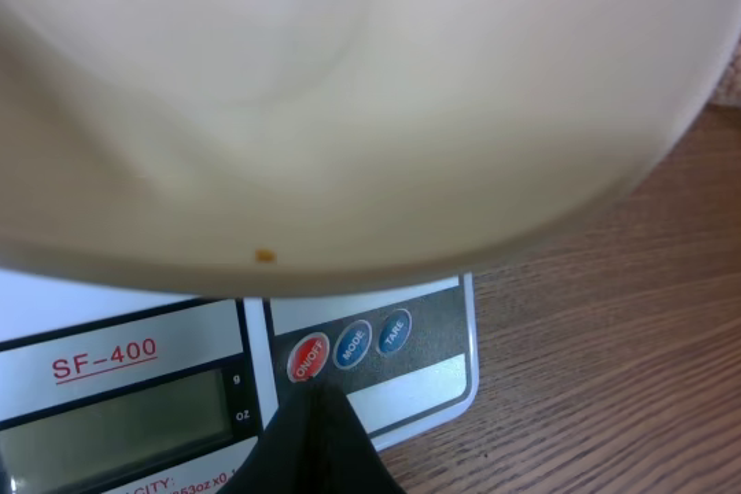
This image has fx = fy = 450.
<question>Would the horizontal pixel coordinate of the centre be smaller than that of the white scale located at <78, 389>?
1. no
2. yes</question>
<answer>1.</answer>
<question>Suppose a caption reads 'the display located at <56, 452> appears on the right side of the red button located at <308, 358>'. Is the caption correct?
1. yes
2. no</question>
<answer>2.</answer>
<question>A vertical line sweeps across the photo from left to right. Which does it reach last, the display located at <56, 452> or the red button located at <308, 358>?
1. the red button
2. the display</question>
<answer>1.</answer>
